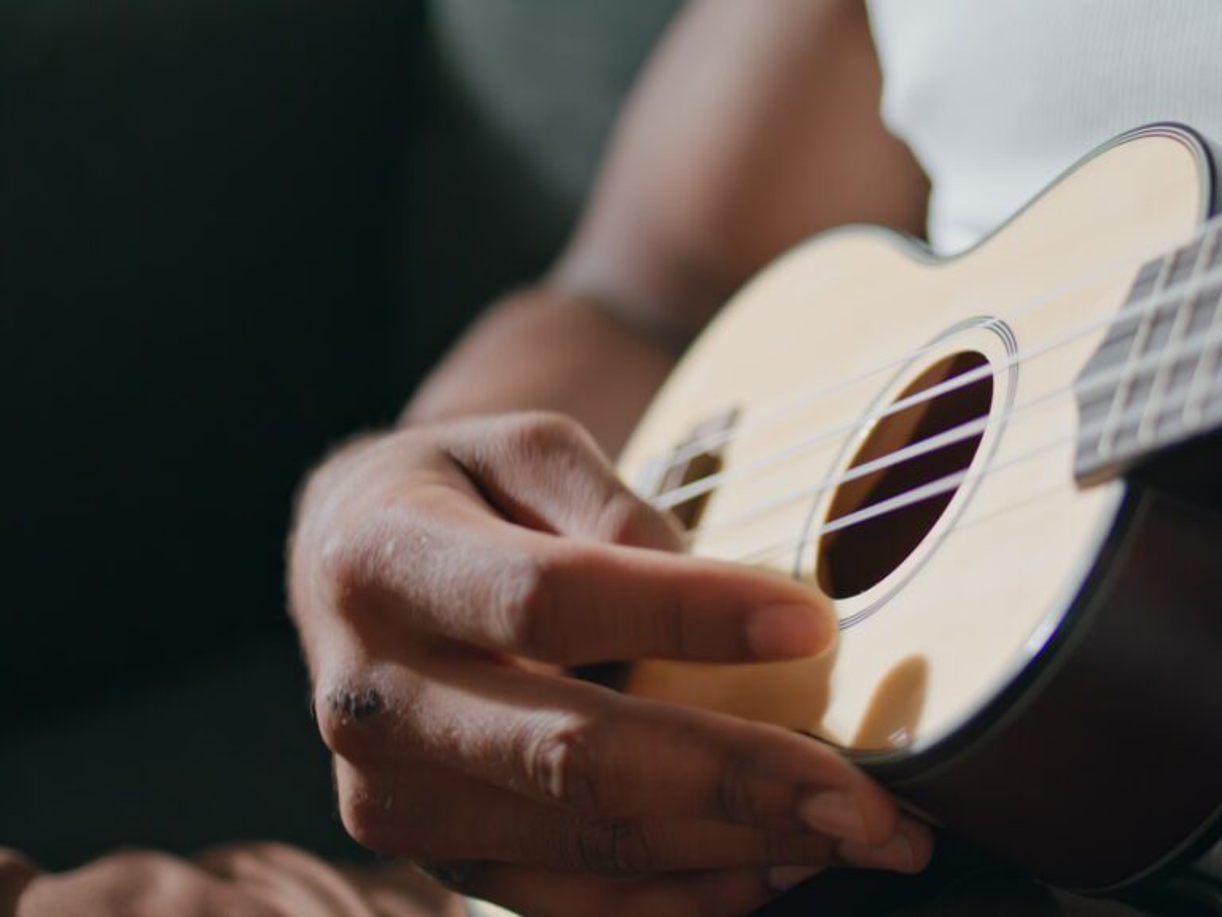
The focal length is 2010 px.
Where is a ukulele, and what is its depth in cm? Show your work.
Pixel: (1023, 505)
Opposite edges: (1017, 217), (1036, 876)
Apparent size = sqrt((1036 - 1017)^2 + (876 - 217)^2) = 659 px
Actual size ≈ 13.5 cm
Depth = focal length * actual size / apparent size = 2010 * 13.5 / 659 = 41.2 cm
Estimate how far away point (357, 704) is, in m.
0.47
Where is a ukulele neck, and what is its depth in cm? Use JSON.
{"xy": [1210, 330], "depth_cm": 35.2}
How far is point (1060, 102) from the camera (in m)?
0.54
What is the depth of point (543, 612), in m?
0.43
